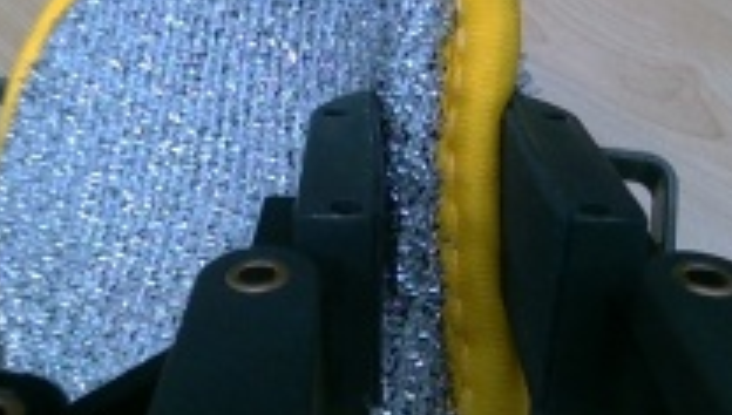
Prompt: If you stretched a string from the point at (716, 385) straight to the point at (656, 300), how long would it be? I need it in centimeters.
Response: 1.1 centimeters.

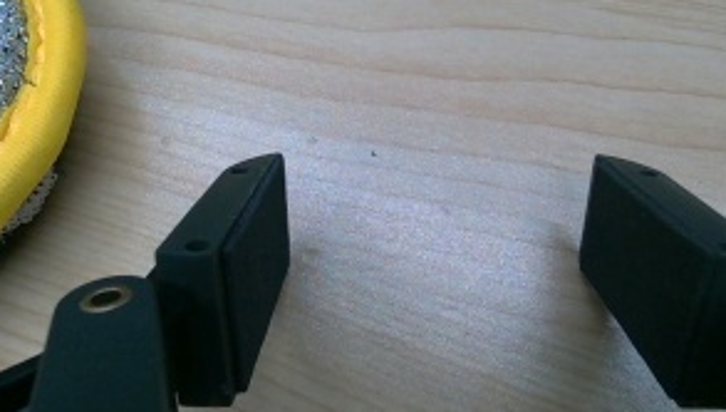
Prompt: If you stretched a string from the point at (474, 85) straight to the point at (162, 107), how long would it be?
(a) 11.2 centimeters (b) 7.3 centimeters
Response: b

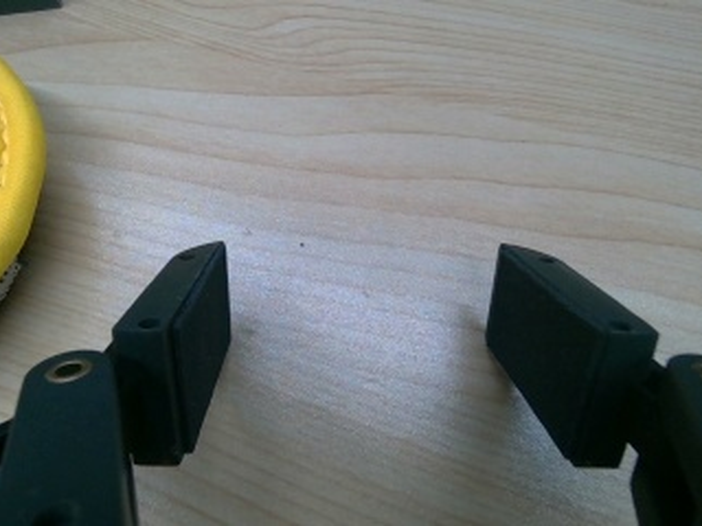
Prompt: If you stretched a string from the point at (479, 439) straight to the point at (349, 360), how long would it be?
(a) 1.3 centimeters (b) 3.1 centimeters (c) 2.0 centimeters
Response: b

